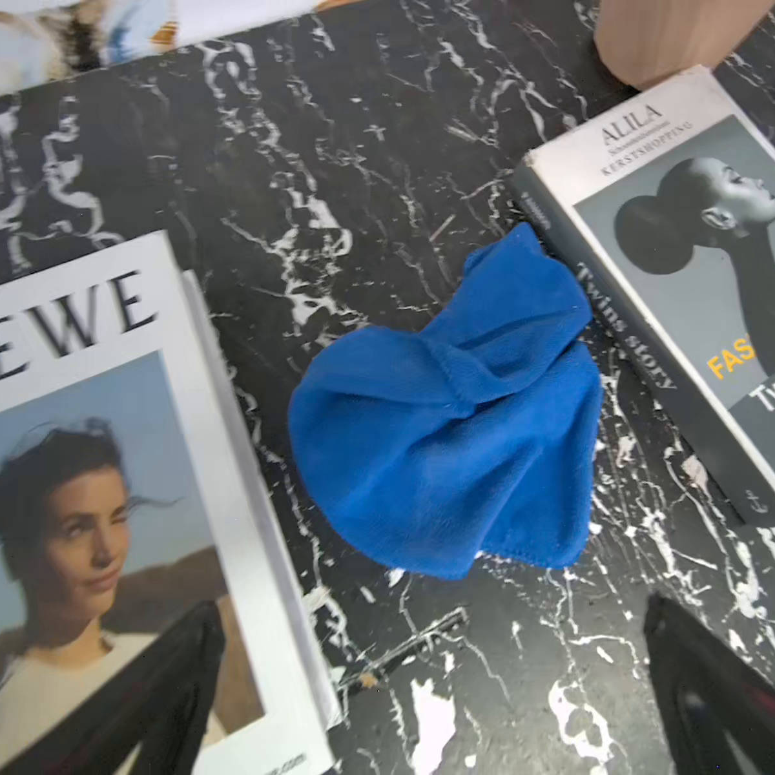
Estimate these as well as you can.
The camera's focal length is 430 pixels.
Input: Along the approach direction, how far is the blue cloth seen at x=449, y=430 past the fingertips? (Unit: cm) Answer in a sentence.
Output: The forward offset of the blue cloth seen at x=449, y=430 from the gripper's fingertips along the gripper's pointing direction is 14.2 cm.
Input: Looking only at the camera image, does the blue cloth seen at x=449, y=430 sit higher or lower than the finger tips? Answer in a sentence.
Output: In the camera image, the blue cloth seen at x=449, y=430 appears higher than the finger tips.
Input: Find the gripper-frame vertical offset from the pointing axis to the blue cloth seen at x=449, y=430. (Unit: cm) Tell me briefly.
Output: Shift 4.6 cm down.
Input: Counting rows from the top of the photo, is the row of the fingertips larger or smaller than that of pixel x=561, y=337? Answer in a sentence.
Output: The row number is larger for the fingertips.
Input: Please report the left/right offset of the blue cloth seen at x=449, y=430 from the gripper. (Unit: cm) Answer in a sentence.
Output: Taken left-right from the claw, the blue cloth seen at x=449, y=430 is located 0.4 cm right.
